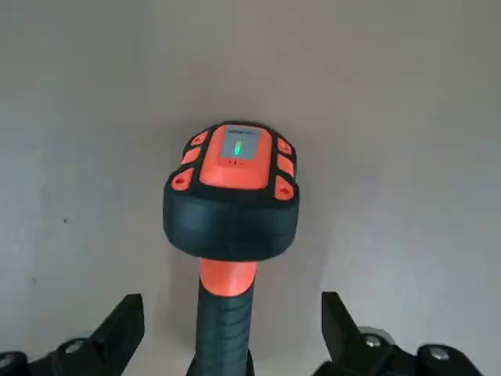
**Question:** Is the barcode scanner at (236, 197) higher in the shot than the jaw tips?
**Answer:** yes

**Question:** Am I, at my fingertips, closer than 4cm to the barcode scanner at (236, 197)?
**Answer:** no

